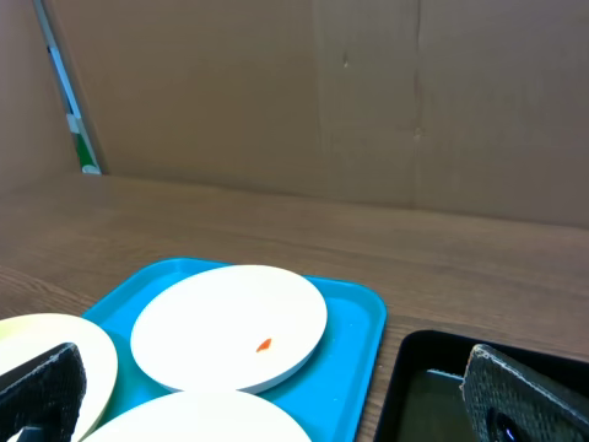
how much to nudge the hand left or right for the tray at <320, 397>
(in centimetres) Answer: 3.7 centimetres to the right
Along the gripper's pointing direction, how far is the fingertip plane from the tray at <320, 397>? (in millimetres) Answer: Approximately 155 millimetres
